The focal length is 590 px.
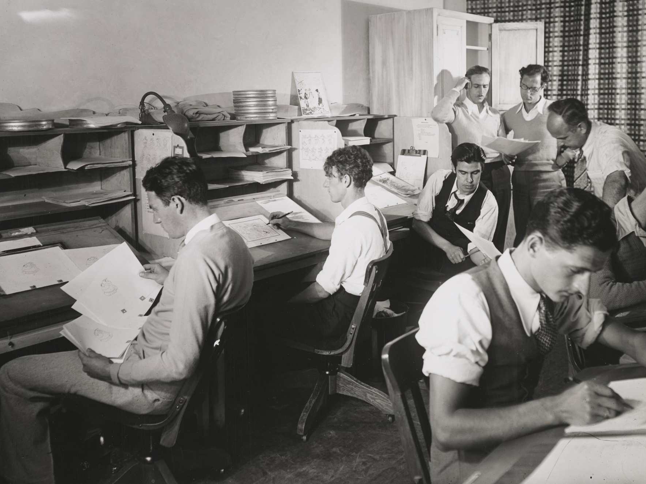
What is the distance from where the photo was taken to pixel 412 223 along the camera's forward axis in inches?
148

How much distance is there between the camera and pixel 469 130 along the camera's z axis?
15.2 ft

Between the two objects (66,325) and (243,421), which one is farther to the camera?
(243,421)

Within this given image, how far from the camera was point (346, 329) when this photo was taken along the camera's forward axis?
2695 mm

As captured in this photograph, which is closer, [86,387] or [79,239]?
[86,387]

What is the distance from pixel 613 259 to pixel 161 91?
264 cm

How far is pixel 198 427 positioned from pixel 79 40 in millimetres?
2092

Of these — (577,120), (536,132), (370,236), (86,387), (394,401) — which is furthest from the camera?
(536,132)

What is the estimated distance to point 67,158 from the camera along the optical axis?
3.11 meters

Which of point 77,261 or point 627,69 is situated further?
point 627,69

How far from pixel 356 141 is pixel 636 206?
221 cm

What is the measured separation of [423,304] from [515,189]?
170 cm

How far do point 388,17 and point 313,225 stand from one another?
2.35m

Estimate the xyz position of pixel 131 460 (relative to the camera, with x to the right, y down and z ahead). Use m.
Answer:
(-0.80, 0.91, 2.48)

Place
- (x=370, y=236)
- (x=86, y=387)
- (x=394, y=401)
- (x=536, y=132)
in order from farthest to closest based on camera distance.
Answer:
(x=536, y=132) → (x=370, y=236) → (x=86, y=387) → (x=394, y=401)

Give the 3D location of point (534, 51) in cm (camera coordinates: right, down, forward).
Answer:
(194, -175, 544)

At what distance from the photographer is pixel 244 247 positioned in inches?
84.7

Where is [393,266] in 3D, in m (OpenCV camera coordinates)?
(0.48, 0.17, 4.06)

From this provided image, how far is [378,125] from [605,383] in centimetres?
370

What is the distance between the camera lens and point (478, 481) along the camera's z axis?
1.15 m

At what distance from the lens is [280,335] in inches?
107

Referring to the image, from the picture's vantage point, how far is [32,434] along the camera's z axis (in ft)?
6.64

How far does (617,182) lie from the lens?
3.15 m
